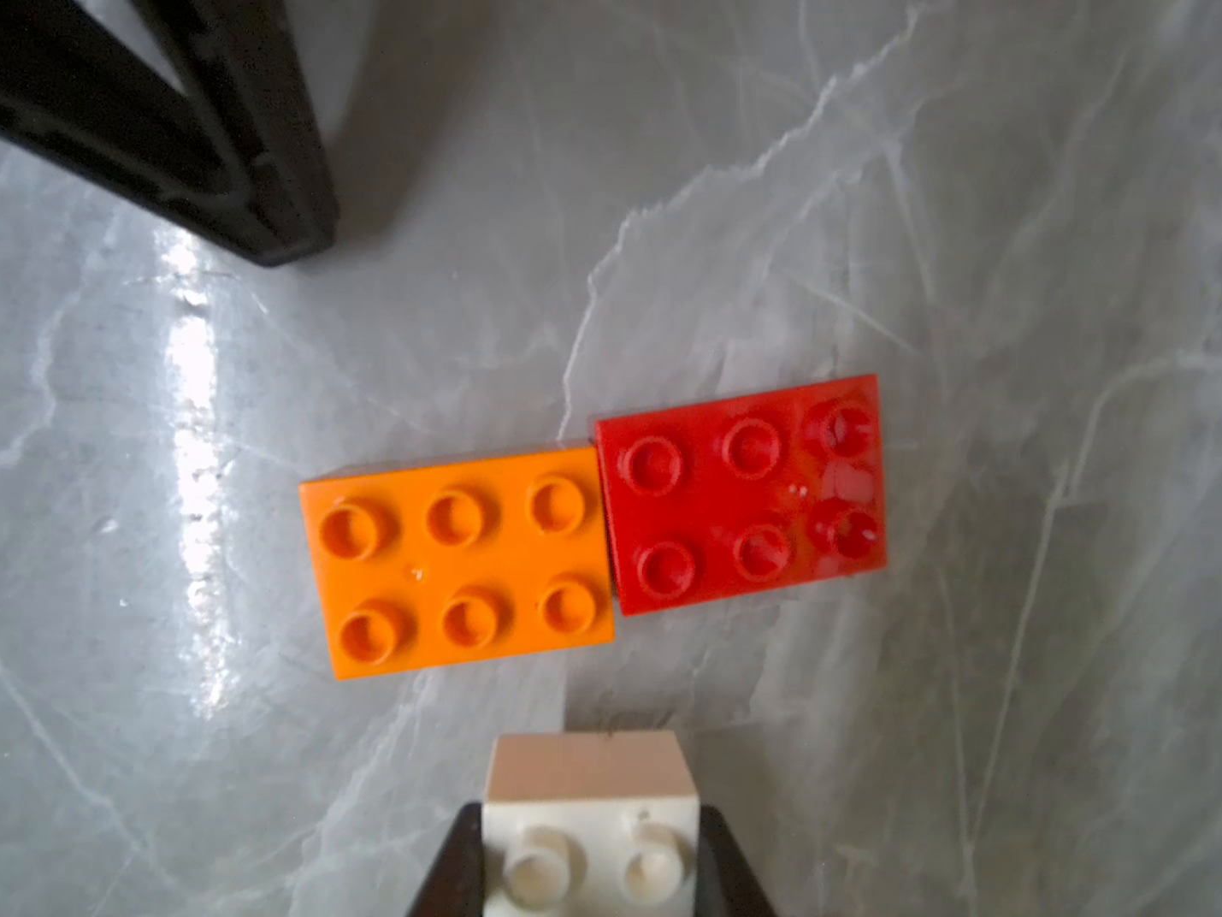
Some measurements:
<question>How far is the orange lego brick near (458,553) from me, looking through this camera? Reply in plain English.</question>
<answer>About 9.4 cm from the camera.</answer>
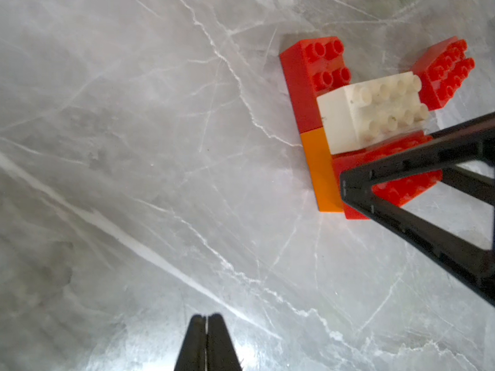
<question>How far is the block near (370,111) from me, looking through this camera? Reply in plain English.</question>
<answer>About 16.0 cm from the camera.</answer>
